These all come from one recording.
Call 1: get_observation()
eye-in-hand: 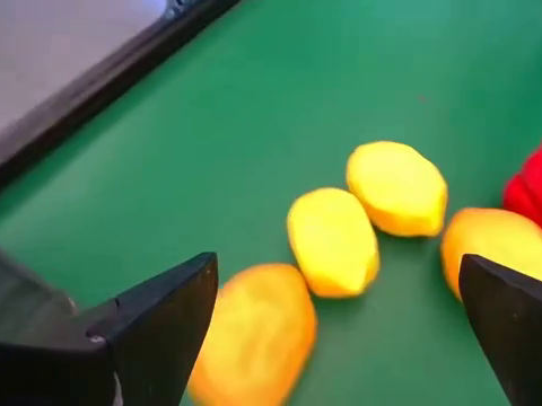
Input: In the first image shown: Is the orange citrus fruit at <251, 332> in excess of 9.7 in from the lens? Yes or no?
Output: no
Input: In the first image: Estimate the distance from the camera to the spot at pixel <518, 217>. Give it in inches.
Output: 7.5 in
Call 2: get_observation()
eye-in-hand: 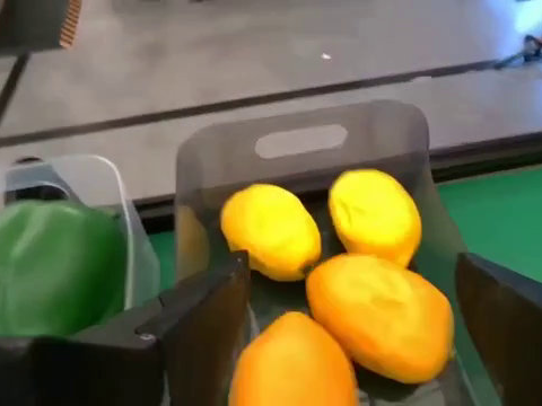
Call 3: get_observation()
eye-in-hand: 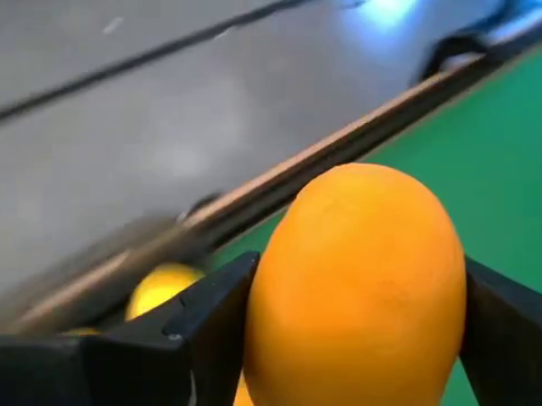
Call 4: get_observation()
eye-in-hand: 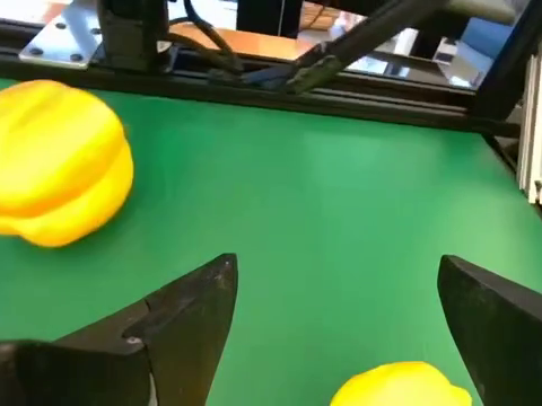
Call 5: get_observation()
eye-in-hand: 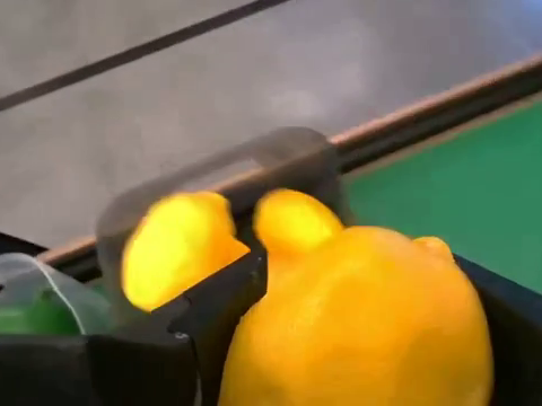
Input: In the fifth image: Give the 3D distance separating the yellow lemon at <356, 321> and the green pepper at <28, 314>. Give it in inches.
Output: 8.1 in
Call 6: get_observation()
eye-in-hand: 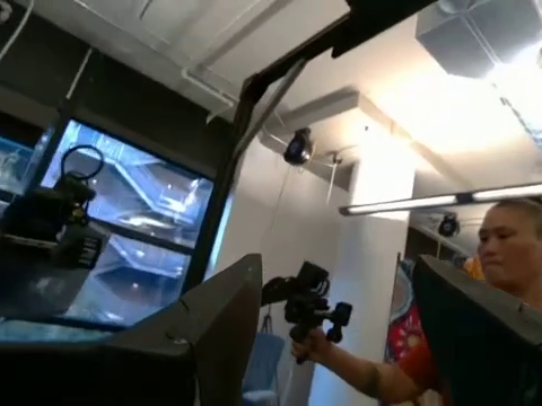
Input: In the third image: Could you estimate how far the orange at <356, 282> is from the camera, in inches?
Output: 3.0 in
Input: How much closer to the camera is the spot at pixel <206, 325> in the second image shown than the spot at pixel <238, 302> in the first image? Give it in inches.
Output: 3.7 in
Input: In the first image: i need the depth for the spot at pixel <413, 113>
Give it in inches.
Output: 11.7 in
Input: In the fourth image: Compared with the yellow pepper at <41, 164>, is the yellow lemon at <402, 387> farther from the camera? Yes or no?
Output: no
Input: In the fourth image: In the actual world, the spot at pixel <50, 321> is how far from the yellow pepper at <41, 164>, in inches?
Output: 3.3 in
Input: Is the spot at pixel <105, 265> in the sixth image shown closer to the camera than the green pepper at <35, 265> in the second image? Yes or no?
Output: no
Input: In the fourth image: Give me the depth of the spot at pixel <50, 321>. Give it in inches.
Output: 7.9 in
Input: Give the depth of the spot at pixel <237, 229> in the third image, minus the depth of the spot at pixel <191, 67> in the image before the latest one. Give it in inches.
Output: -46.6 in
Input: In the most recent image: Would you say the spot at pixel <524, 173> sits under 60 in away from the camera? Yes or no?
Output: no
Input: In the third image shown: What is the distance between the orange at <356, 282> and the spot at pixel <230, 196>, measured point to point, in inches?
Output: 9.3 in
